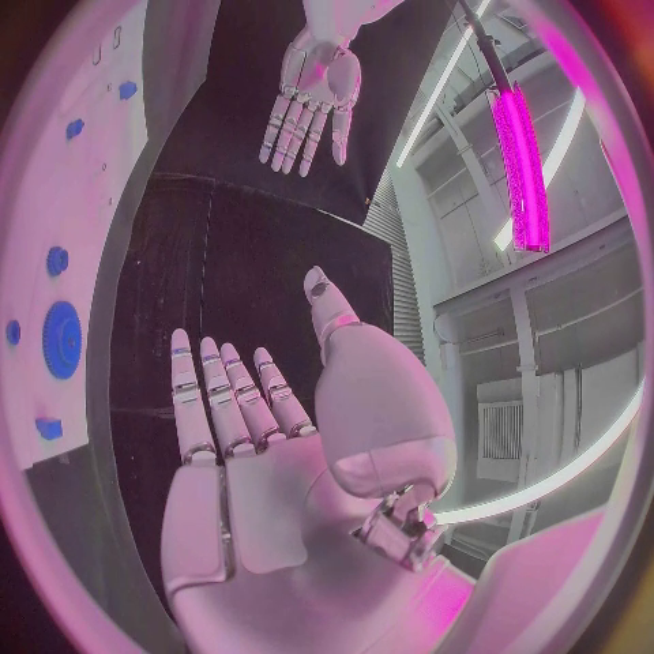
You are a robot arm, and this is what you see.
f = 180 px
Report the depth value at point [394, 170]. 1.78 metres.
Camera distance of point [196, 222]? 0.66 metres.
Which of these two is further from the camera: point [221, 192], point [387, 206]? Point [387, 206].
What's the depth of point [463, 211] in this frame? 2.07 metres.
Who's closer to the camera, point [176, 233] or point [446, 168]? Point [176, 233].
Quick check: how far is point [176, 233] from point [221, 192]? 0.25 metres.
